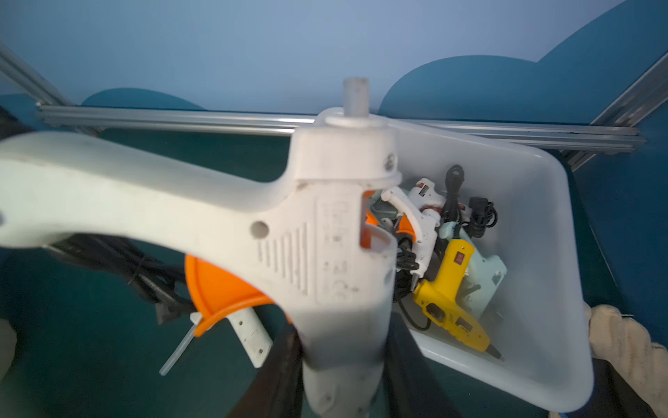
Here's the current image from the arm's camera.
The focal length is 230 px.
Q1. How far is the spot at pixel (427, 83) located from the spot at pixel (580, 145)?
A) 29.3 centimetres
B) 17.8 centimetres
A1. A)

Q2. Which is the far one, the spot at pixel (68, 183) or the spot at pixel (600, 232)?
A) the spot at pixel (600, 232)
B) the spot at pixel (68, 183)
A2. A)

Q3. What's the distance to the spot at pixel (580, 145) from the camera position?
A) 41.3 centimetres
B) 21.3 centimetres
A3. A)

